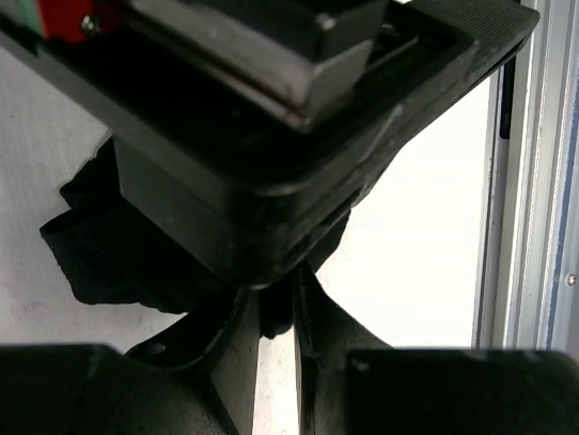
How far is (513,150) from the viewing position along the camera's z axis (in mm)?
284

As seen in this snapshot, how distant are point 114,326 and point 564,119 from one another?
31.7 centimetres

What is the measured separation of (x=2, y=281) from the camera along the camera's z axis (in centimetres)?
13.7

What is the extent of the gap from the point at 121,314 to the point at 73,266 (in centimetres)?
3.1

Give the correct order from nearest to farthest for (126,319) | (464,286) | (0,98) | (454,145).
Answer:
(0,98), (126,319), (454,145), (464,286)

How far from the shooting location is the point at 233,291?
10.9 cm

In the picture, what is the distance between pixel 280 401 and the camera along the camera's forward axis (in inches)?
8.16

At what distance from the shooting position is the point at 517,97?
0.28 metres

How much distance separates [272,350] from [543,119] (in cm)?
24.0

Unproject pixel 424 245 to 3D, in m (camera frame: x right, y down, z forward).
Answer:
(0.078, 0.016, 0.240)

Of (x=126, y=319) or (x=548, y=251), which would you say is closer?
(x=126, y=319)

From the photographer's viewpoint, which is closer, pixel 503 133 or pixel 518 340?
pixel 503 133

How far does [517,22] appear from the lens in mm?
103

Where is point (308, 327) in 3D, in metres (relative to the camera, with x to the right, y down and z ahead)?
(0.004, 0.022, 0.085)

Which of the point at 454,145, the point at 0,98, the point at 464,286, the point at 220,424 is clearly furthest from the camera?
the point at 464,286

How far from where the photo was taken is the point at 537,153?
289 millimetres

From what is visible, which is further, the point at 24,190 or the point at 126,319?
the point at 126,319

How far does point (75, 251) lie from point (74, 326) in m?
0.04

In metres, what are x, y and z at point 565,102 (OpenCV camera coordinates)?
(0.196, -0.082, 0.293)

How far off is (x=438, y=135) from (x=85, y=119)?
0.17 m

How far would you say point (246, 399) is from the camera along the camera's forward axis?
0.10 m

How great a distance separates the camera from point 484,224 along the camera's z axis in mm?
279

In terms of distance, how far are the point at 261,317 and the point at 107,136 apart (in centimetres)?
8.2
